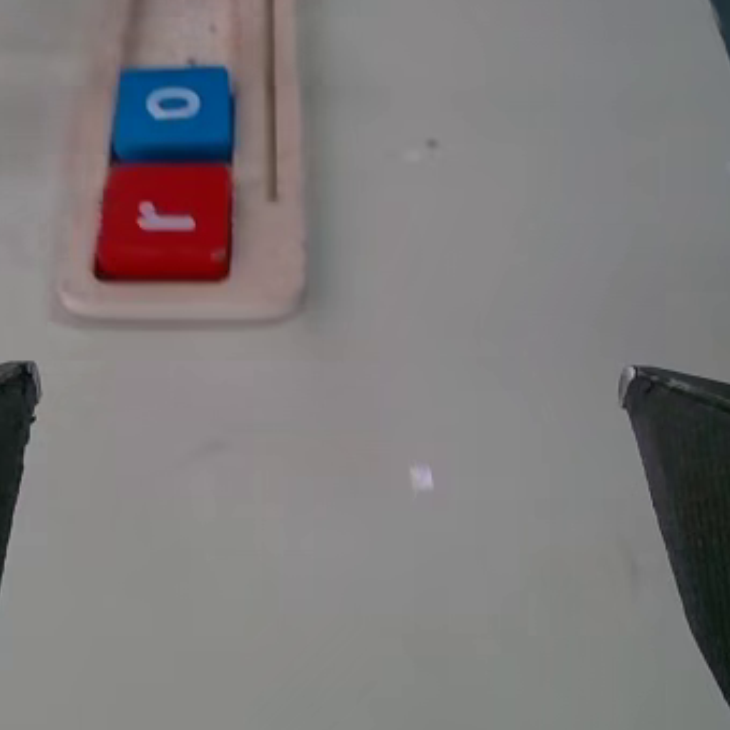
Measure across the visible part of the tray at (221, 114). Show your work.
Real size ≈ 6.0 cm
Endpoints: (76, 114), (301, 114)
Size in the image = 301 - 76 = 225 px
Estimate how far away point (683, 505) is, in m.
0.089
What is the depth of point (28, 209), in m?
0.211
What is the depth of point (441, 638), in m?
0.153
